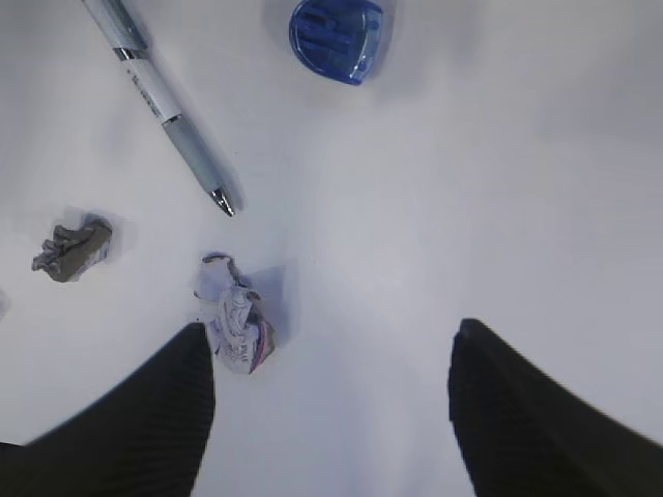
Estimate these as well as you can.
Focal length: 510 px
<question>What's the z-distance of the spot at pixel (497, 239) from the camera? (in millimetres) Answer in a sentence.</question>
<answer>The z-distance from the camera to the spot at pixel (497, 239) is 267 millimetres.</answer>
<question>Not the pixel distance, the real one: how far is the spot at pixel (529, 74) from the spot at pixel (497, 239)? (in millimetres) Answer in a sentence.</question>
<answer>The Euclidean distance from the spot at pixel (529, 74) to the spot at pixel (497, 239) measures 83 millimetres.</answer>
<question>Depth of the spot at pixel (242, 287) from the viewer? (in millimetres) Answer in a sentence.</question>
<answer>The depth of the spot at pixel (242, 287) is 270 millimetres.</answer>
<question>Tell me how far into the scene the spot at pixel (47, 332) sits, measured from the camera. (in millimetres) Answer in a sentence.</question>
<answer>Looking through the camera, the spot at pixel (47, 332) is about 293 millimetres away.</answer>
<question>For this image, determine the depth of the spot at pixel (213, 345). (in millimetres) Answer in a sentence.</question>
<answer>The spot at pixel (213, 345) is at a depth of 279 millimetres.</answer>
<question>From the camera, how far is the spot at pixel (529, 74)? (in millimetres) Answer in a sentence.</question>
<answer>Along the camera's viewing axis, the spot at pixel (529, 74) is 245 millimetres out.</answer>
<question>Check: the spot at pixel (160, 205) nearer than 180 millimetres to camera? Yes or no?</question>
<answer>no</answer>
